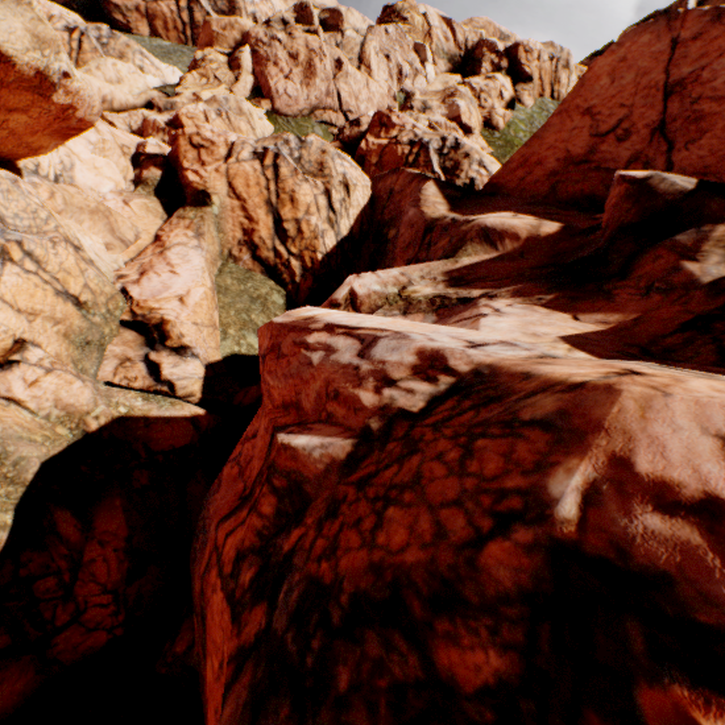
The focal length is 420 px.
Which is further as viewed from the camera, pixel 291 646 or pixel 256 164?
pixel 256 164

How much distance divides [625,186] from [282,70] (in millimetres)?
30352

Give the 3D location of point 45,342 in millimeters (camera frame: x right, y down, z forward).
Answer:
(-10217, -667, 13316)

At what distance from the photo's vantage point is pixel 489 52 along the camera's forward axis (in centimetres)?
4995

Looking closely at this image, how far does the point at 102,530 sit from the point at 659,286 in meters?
15.6

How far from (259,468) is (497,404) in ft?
17.7

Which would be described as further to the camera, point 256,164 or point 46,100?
point 256,164

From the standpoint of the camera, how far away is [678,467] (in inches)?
140

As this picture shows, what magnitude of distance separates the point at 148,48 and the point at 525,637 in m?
92.5

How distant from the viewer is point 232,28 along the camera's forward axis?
34.5 m

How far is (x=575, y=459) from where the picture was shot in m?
3.78

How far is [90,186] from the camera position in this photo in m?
20.9

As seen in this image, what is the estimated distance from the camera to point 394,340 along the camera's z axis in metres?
7.86

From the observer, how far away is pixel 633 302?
10170 mm

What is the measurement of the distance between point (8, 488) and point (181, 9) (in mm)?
92619

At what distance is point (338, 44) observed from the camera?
35.9m

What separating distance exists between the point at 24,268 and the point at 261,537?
491 inches

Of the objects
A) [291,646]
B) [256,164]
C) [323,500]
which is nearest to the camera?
[291,646]

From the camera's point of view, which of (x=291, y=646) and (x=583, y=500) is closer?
(x=583, y=500)

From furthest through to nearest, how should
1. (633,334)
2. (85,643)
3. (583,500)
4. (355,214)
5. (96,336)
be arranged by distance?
(355,214), (96,336), (85,643), (633,334), (583,500)

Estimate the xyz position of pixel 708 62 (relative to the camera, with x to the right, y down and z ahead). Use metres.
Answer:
(16.06, -13.95, 19.70)

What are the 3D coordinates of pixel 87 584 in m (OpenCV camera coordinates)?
(-7.00, 5.64, 10.69)

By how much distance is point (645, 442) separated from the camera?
3.74 metres
